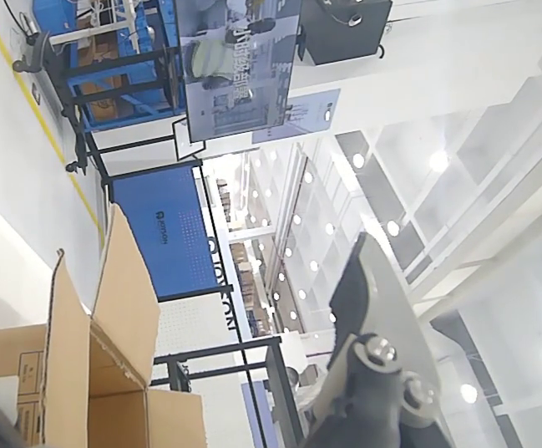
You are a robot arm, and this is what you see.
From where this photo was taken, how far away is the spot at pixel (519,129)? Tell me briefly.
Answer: 15.1 ft.
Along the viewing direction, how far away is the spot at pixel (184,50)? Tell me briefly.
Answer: Looks like 8.8 ft.
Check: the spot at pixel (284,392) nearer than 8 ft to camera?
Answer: yes
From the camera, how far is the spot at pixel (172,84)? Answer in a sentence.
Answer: It's roughly 9.6 ft from the lens.
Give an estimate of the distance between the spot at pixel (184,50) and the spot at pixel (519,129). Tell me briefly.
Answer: ~11.7 ft
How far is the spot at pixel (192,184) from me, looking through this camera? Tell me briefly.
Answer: 13.6 ft or so.
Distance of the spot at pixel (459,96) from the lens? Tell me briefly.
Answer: 14.3 ft, roughly.
